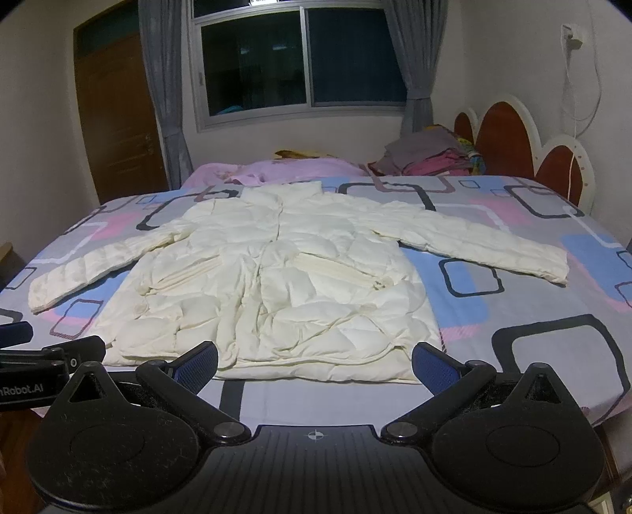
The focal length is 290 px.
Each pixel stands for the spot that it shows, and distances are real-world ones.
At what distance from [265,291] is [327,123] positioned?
194.3 centimetres

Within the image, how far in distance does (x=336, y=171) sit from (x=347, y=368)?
0.955 metres

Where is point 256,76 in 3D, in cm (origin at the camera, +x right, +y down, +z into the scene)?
(-46.8, -151.0, 181.3)

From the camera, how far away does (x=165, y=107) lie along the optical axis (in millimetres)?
1707

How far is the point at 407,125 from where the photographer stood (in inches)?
75.28

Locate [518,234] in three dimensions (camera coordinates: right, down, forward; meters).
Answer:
(0.473, -0.103, 0.579)

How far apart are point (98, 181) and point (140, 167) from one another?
529 mm

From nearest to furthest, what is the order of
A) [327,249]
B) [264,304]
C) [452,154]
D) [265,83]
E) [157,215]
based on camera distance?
[264,304] → [327,249] → [157,215] → [452,154] → [265,83]

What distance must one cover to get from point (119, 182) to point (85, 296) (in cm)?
218.3

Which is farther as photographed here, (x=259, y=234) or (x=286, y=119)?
(x=286, y=119)

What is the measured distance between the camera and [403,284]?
1.384ft

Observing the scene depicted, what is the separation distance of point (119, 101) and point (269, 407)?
2550 millimetres

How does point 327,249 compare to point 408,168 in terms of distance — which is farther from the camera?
point 408,168

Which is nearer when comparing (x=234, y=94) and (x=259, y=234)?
(x=259, y=234)

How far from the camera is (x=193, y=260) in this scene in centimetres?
50.5

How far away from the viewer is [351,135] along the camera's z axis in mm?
2011

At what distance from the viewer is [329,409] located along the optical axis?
0.302m

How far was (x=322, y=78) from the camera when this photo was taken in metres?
1.822

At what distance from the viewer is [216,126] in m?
1.975

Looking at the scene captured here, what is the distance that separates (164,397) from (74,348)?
0.323 metres

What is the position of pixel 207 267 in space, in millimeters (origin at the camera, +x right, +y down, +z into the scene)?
(-193, -18, 488)

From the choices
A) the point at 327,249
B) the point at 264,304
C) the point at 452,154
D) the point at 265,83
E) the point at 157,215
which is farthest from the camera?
the point at 265,83

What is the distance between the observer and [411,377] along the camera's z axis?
319 millimetres
